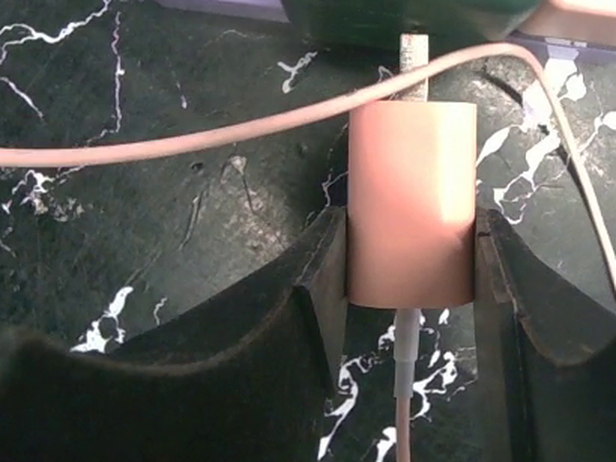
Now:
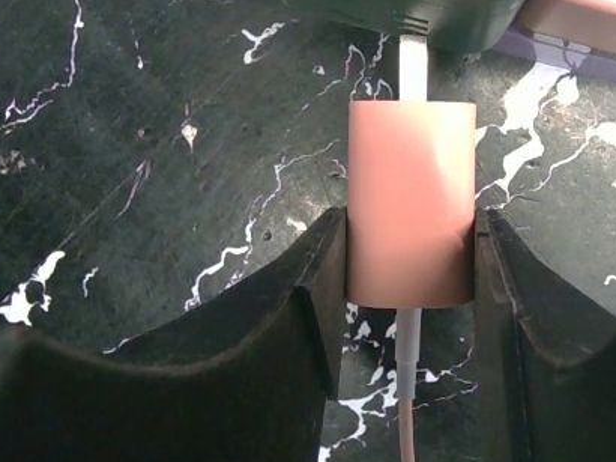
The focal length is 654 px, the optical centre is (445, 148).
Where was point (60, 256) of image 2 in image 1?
[129, 291]
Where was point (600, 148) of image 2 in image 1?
[608, 135]
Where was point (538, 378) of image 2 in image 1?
on the gripper
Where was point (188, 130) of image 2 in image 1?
[237, 160]
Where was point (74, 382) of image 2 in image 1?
on the gripper
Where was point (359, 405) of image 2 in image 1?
[422, 386]
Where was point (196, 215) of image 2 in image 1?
[254, 238]
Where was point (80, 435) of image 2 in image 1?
on the gripper
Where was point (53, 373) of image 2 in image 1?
on the gripper
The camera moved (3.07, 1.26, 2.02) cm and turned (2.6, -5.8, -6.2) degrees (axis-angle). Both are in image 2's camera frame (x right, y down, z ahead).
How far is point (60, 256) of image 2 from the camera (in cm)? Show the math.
Same point in image 1: (129, 291)
Lens distortion: small
With the camera's turn undone = (129, 291) rotated by (-2.6, 5.8, 6.2) degrees = (190, 285)
Parallax in x = 190 − 60 = 130 px
Pixels from centre = 190 − 445 = -255 px
Depth = (focal length × move right − pixels from centre × move ahead) / parallax = (654 × 3.07 − (-255) × 2.02) / 130 = (2007.78 − (-515.1)) / 130 = 2522.88 / 130 = 19.4 cm
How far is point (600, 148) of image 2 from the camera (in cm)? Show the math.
Same point in image 1: (608, 135)
Lens distortion: small
With the camera's turn undone = (608, 135) rotated by (-2.6, 5.8, 6.2) degrees = (679, 187)
Parallax in x = 679 − 600 = 79 px
Pixels from centre = 679 − 445 = 234 px
Depth = (focal length × move right − pixels from centre × move ahead) / parallax = (654 × 3.07 − 234 × 2.02) / 79 = (2007.78 − 472.68) / 79 = 1535.1 / 79 = 19.4 cm
